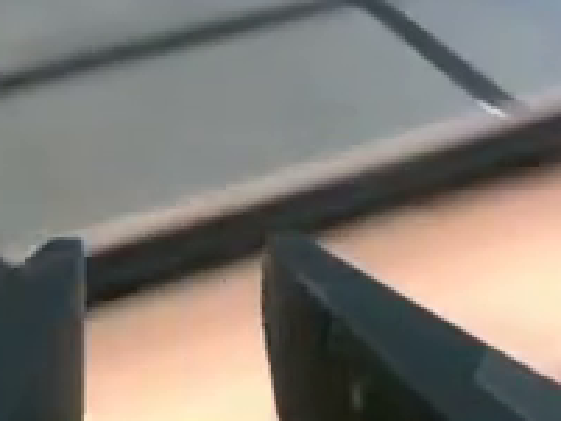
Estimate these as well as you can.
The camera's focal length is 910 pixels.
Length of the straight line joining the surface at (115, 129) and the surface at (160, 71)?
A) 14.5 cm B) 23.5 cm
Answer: B)
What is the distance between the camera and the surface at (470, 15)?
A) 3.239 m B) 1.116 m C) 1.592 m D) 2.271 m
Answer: D)
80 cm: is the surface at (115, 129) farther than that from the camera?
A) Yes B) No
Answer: A)
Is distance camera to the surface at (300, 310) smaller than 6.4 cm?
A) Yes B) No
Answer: B)
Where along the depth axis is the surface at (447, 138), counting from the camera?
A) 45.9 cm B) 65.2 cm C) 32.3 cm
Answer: A)
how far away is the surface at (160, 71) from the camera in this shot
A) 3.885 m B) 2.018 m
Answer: B)
